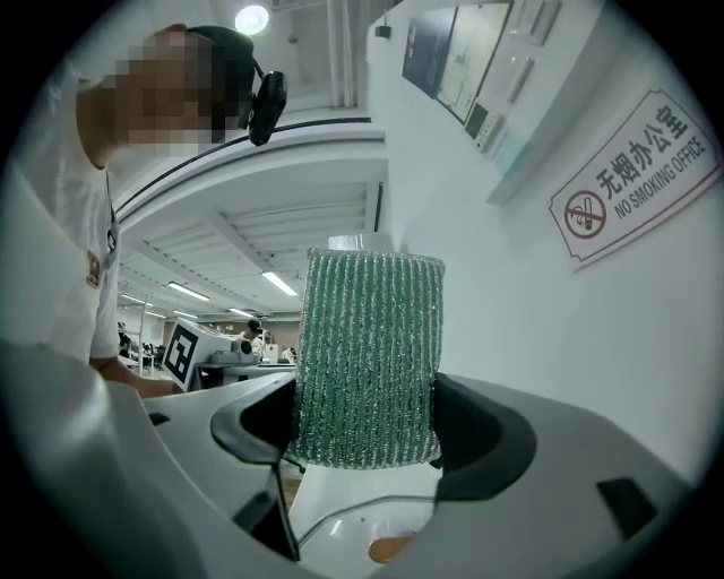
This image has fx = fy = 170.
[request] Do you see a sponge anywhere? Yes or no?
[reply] yes
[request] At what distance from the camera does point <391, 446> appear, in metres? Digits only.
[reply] 0.08
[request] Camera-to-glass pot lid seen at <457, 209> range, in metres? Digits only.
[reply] no glass pot lid visible
